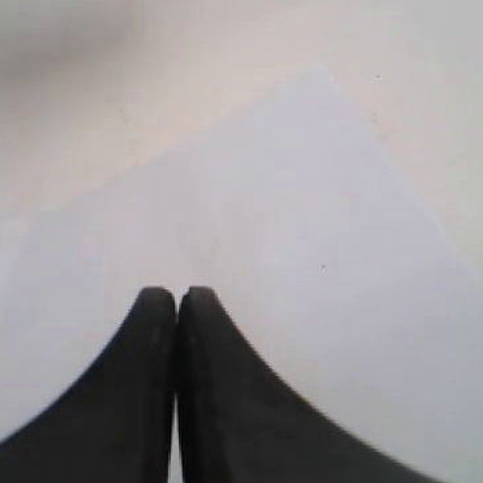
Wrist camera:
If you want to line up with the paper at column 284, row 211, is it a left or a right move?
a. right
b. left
a. right
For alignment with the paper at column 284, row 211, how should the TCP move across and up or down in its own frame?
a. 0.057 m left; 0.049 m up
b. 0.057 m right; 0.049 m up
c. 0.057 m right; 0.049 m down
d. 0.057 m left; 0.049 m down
c. 0.057 m right; 0.049 m down
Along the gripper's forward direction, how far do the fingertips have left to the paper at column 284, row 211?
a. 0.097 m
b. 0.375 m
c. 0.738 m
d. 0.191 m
d. 0.191 m
